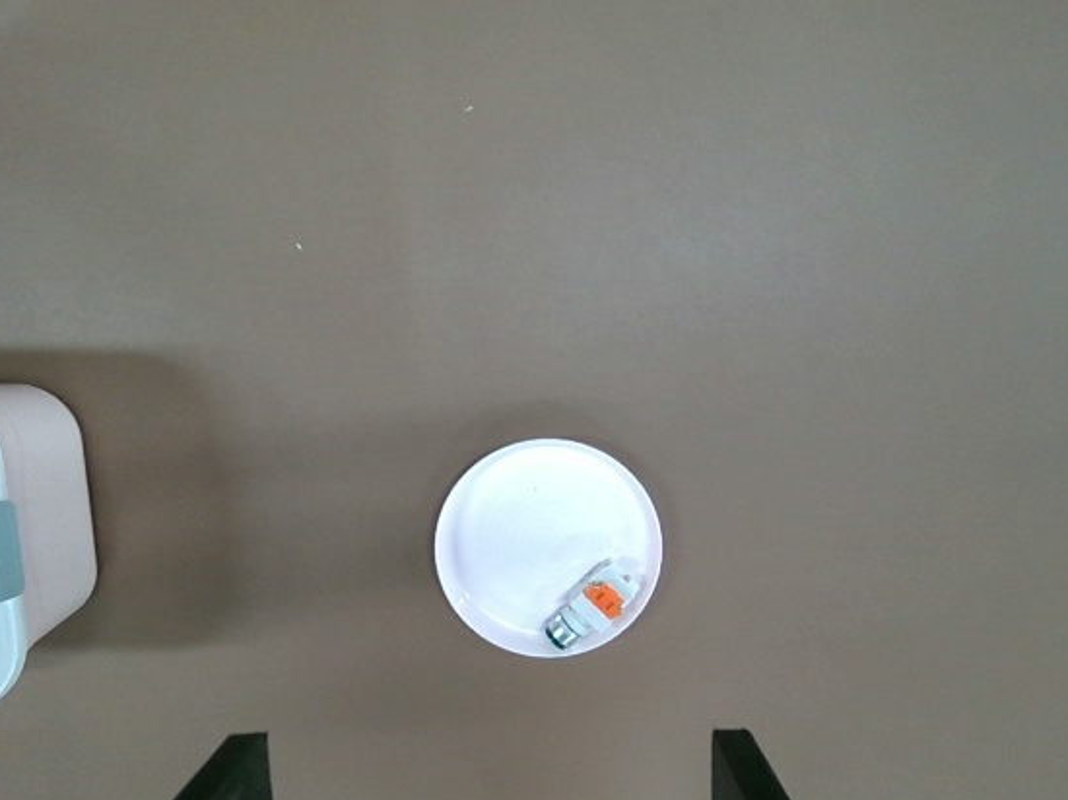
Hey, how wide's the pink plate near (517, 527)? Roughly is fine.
187 mm
